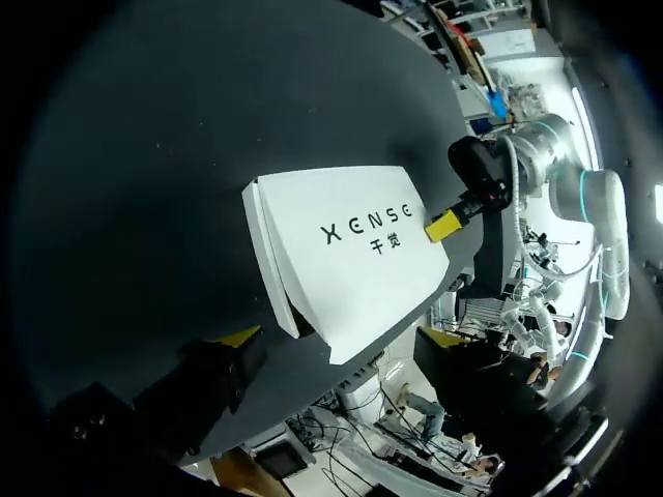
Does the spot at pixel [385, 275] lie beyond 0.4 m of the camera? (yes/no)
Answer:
No.
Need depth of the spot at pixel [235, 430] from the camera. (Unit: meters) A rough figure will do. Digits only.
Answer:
0.18
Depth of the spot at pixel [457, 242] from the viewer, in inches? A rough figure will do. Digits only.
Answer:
19
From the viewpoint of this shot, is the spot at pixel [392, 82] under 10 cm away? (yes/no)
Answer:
No.
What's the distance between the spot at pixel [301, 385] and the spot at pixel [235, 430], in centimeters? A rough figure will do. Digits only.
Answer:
11
